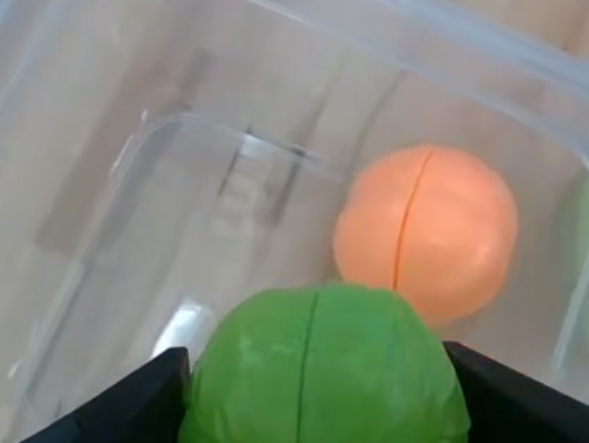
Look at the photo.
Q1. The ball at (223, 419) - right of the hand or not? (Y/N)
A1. N.

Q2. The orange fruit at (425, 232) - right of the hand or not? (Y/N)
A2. Y.

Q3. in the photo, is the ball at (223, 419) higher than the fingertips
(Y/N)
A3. N.

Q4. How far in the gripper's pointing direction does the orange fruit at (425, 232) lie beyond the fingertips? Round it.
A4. ~3 centimetres.

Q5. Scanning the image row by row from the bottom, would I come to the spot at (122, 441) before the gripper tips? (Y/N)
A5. Y.

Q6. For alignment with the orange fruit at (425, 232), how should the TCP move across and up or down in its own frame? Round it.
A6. 3 centimetres right and 2 centimetres up.

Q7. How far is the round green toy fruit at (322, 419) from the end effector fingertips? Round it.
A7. ~3 centimetres.

